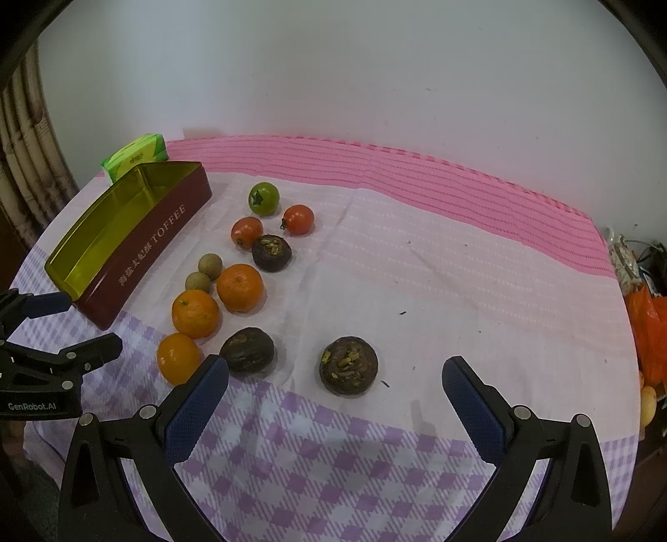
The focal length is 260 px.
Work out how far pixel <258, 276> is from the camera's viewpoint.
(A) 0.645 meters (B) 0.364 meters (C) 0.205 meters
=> (C)
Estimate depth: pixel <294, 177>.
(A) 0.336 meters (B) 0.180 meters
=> (A)
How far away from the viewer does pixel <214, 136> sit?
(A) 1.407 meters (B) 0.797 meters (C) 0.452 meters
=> (C)
